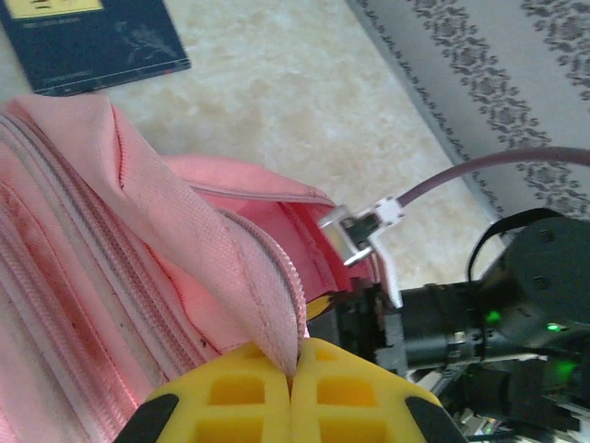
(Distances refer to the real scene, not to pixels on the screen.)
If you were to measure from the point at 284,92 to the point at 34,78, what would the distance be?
31.0 centimetres

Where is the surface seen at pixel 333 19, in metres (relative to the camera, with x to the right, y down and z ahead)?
(0.072, -0.348, 0.621)

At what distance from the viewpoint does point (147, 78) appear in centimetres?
45.9

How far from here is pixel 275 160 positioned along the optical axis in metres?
0.498

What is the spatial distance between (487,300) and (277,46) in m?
0.483

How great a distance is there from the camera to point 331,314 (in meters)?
0.251

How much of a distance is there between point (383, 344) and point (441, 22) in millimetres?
617

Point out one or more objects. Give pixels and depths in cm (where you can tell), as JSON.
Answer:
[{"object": "navy book", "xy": [92, 37], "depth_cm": 43.2}, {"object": "backpack", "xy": [101, 277]}]

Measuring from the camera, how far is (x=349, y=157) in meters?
0.549

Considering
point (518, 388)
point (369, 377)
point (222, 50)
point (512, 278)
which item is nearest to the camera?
point (369, 377)

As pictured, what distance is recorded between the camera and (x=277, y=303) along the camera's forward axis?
7.8 cm

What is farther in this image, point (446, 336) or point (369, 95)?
point (369, 95)

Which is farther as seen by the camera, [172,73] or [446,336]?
[172,73]

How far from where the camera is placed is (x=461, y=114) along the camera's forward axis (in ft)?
2.209

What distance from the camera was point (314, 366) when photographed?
0.244 ft

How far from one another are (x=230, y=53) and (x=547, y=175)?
552 millimetres

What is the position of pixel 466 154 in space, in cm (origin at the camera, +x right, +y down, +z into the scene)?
(34.2, -13.1, 70.0)

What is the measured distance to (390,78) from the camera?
633mm
